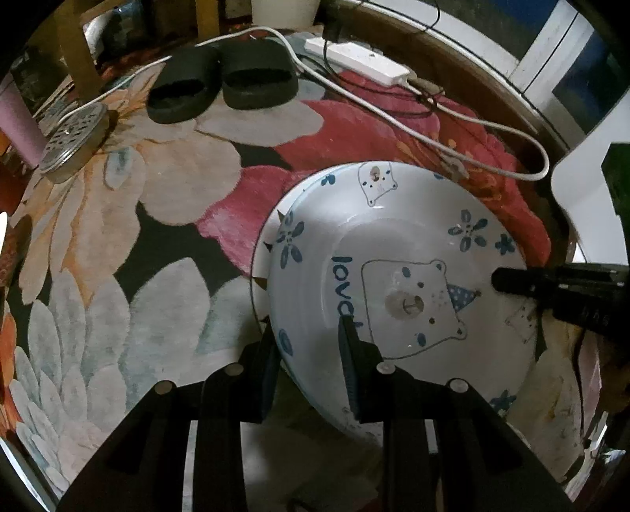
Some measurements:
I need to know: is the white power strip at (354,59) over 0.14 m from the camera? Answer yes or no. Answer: Yes.
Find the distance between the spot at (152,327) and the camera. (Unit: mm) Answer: Somewhere near 152 mm.
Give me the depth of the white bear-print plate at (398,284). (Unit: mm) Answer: The camera is 151 mm from the white bear-print plate at (398,284).
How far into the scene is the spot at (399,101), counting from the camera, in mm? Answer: About 290 mm from the camera.
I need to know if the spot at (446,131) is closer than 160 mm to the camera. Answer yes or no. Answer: No.
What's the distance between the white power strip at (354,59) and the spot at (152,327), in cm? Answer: About 43.9 cm, straight-line.
